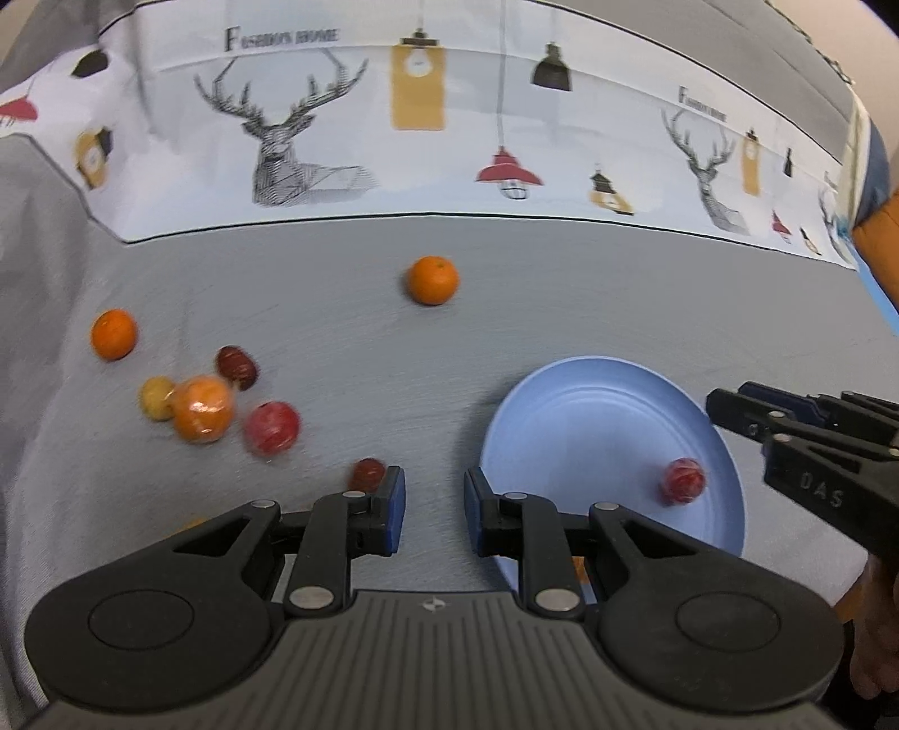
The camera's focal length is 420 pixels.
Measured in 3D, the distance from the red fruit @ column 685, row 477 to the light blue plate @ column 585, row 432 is 77 mm.
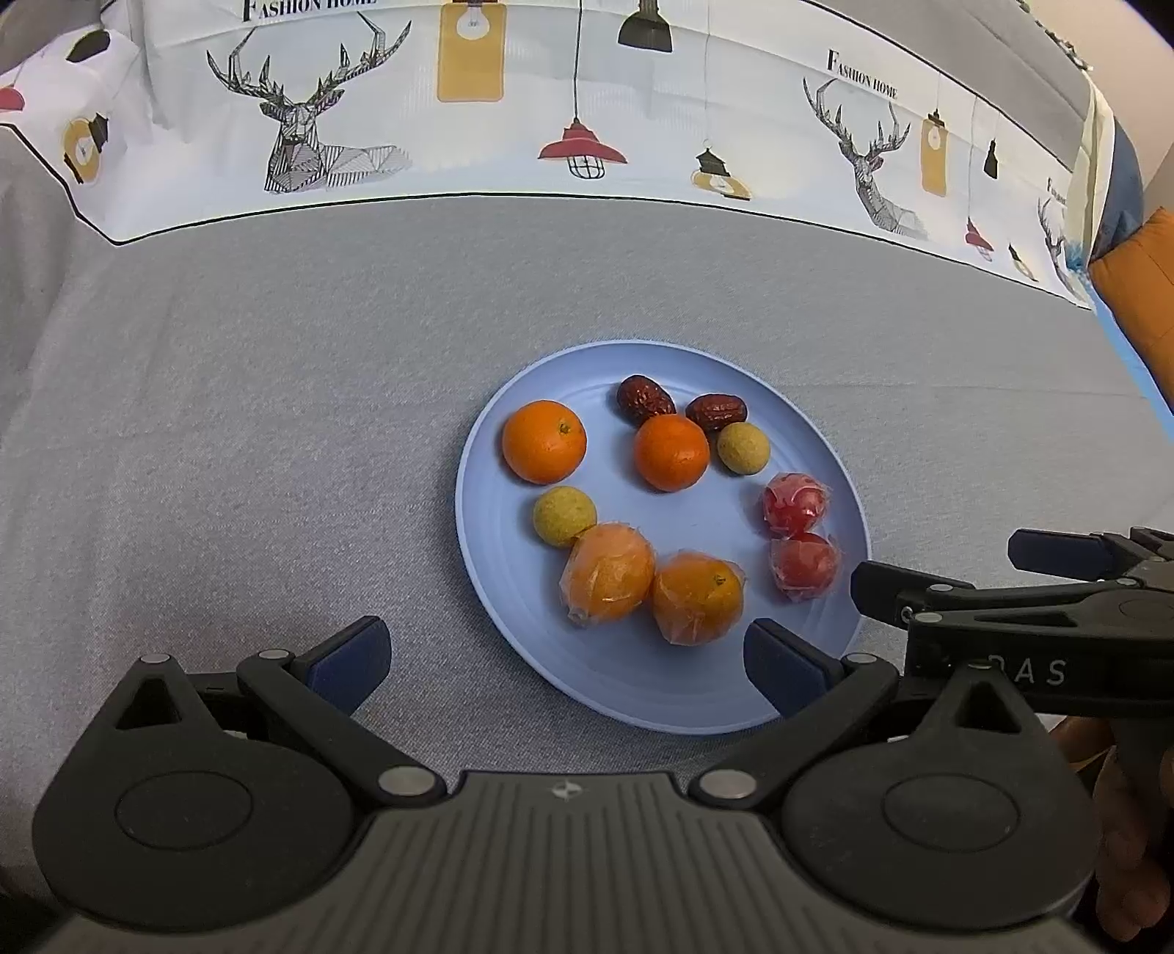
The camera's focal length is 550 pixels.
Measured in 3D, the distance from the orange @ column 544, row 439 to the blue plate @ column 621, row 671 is 104 mm.
